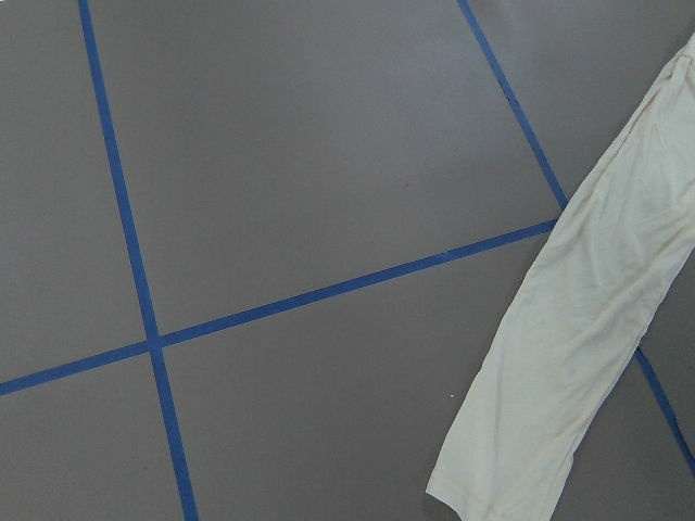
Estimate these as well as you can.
Out of point (217, 162) and point (74, 446), the one further from the camera is point (217, 162).
Looking through the camera, the cuff at (488, 477) is about 40.4 centimeters away.
The distance from point (621, 461) to point (217, 162) is 44.4 centimeters.
Point (651, 366) lies at roughly 44.8 centimeters from the camera.
